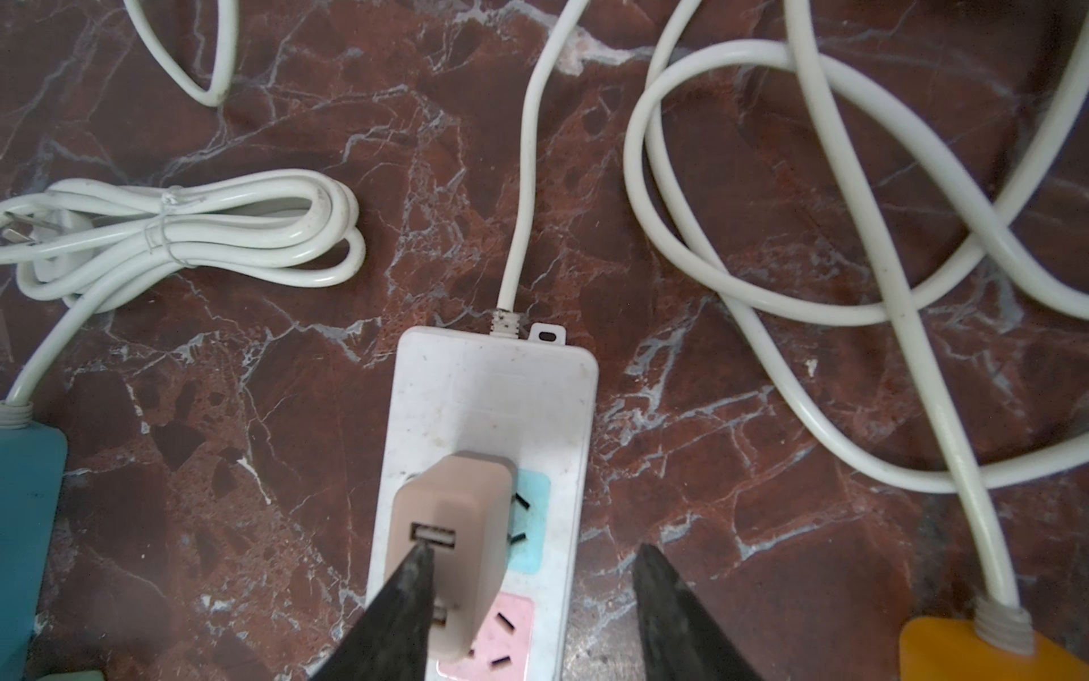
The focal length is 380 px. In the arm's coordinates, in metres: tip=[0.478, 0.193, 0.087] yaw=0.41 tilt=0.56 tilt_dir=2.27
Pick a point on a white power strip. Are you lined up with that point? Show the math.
White power strip: pixel (497, 395)
Spot straight below the gripper: (547, 500)
Gap right in the image ≈ -0.018 m
Gap up in the image ≈ 0.035 m
Image right, in the arm's axes = (cos(yaw), sin(yaw)) = (cos(0.41), sin(0.41)) = (0.917, 0.399)
Image up, in the arm's axes = (-sin(yaw), cos(yaw)) = (-0.399, 0.917)
Move = gap right * image right + gap up * image up = -0.018 * (0.917, 0.399) + 0.035 * (-0.399, 0.917) = (-0.030, 0.025) m
Goal = tip + move = (0.478, 0.193) + (-0.030, 0.025) = (0.448, 0.218) m
Distance to move = sqrt((-0.030)^2 + 0.025^2) = 0.039 m
Lined up (within 0.02 m)? 0.039 >= 0.02, so no
